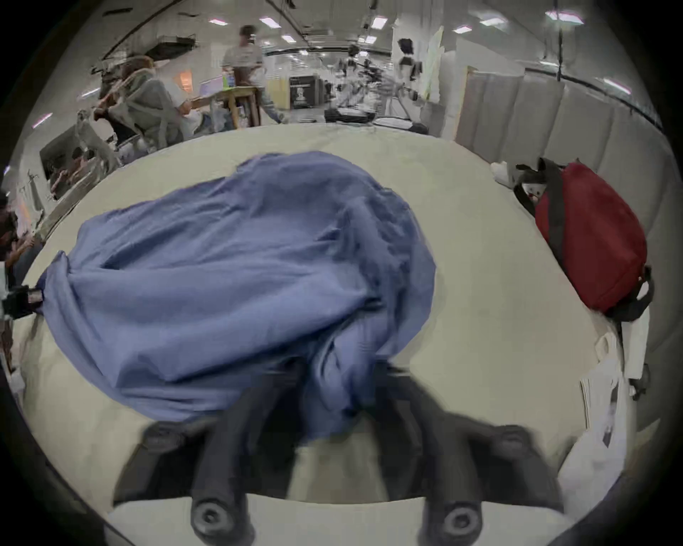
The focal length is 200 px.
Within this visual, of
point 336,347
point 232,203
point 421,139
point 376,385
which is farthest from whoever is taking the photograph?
point 421,139

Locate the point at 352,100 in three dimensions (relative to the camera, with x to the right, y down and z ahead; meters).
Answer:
(0.188, -3.013, 2.689)

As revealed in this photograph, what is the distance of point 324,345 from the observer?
107 mm

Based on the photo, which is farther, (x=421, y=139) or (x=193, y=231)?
(x=421, y=139)

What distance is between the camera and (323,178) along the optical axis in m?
0.179

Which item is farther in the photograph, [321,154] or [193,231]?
[321,154]

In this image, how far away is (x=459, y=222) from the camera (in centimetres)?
21.5

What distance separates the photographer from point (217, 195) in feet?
0.685

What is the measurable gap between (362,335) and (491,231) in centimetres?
22.7

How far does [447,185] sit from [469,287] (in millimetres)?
225

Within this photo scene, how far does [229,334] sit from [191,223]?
0.514ft

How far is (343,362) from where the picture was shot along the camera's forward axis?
0.321ft

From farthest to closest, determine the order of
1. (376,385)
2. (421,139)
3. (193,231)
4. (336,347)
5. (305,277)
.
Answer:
(421,139) > (193,231) > (305,277) > (336,347) > (376,385)

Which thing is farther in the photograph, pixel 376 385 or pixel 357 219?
pixel 357 219

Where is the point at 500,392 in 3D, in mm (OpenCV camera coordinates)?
(108, 81, 94)

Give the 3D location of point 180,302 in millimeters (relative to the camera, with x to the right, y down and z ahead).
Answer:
(-114, 21, 113)

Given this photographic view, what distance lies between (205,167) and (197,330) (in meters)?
0.368

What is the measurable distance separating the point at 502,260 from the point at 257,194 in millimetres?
277

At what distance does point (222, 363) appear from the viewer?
93 millimetres

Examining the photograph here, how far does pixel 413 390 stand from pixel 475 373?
0.069 meters

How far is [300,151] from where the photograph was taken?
0.351m

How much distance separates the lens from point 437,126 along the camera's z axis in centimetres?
221.3

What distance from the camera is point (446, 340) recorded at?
120 millimetres
